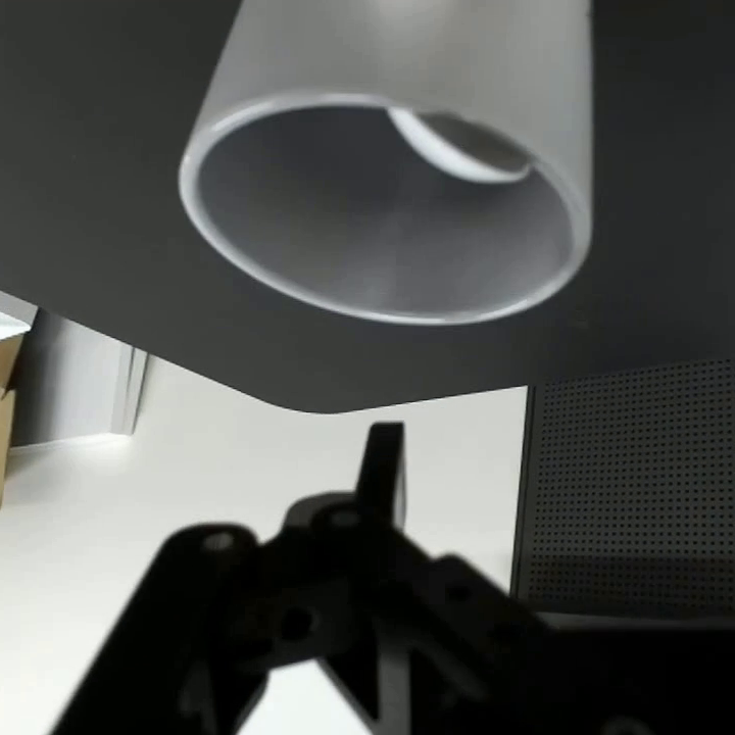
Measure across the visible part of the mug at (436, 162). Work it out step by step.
True size ≈ 7.6 cm
Edges: (182, 162), (591, 162)
Size in pixels = 591 − 182 = 409 px
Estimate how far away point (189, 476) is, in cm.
153.7
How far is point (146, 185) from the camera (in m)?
0.384
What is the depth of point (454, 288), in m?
0.193
